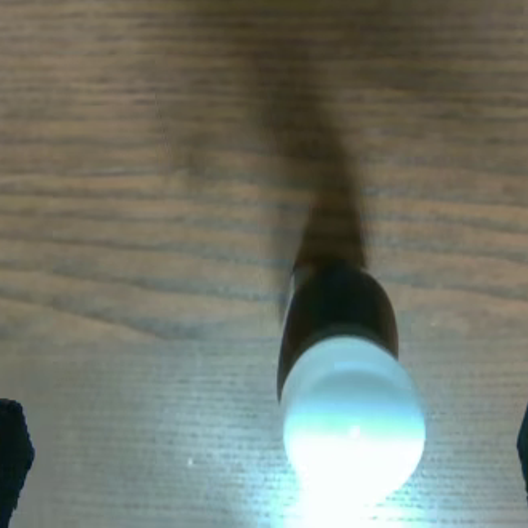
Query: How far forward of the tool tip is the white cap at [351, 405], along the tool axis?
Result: 8mm forward.
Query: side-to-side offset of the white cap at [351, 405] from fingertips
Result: Best guess: 19mm to the right.
